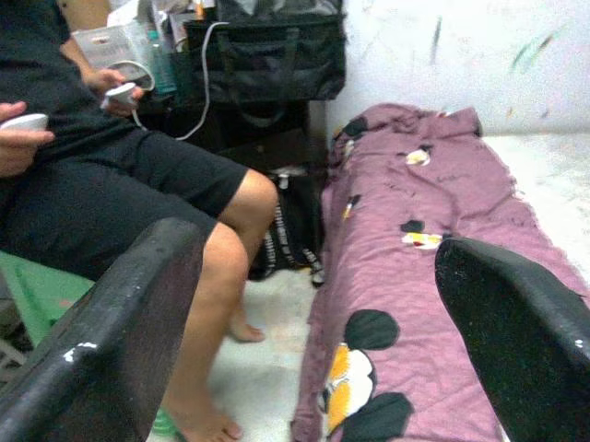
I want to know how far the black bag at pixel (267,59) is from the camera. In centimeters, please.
Approximately 97.3 cm
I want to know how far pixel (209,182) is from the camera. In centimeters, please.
Approximately 78.0 cm
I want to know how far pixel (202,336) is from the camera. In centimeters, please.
Approximately 63.8 cm
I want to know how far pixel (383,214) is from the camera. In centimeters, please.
Approximately 89.2 cm
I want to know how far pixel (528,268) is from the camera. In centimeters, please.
Approximately 7.2 cm
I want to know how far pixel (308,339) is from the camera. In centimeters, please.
Approximately 108.6 cm
